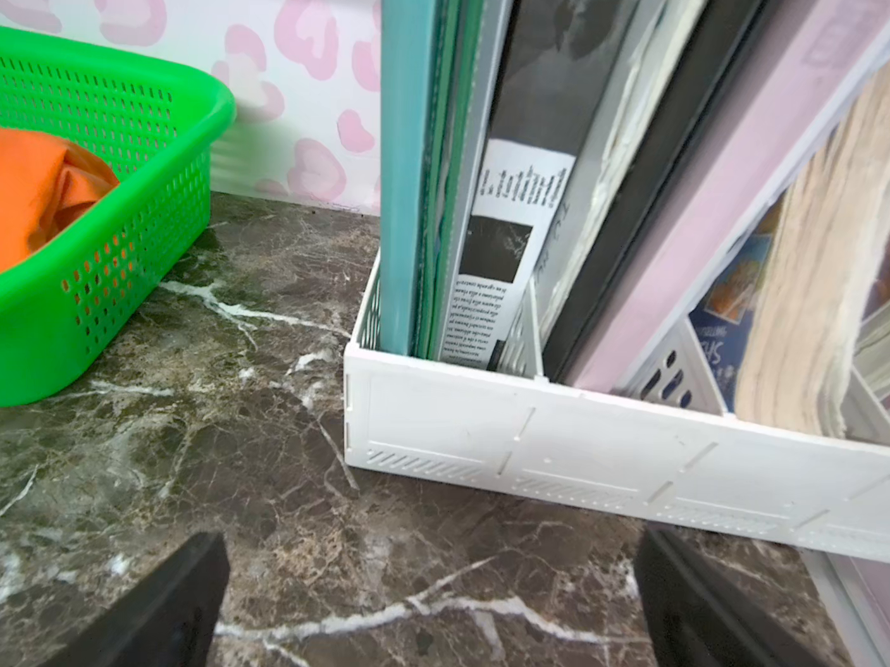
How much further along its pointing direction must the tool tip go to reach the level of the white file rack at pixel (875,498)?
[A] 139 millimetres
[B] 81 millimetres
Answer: B
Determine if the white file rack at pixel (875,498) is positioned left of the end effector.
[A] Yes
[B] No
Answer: B
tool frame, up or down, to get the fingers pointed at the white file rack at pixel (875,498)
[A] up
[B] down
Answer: B
